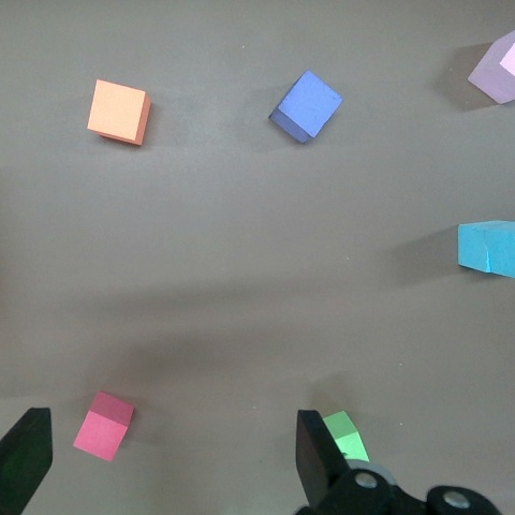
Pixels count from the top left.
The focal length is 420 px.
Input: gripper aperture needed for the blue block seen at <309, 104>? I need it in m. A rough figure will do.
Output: 0.07 m
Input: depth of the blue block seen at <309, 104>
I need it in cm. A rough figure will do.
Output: 50 cm
